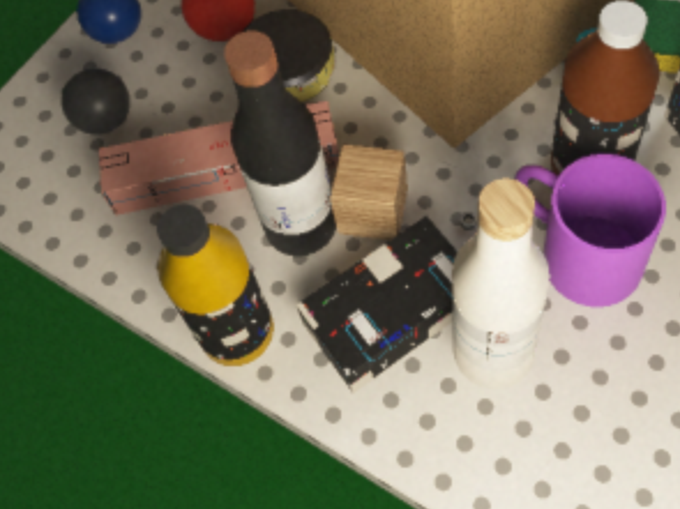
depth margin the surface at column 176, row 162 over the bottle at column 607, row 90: 0.131 meters
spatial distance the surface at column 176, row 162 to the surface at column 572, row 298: 0.328 meters
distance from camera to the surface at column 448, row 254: 0.728 meters
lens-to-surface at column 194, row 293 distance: 0.637 meters
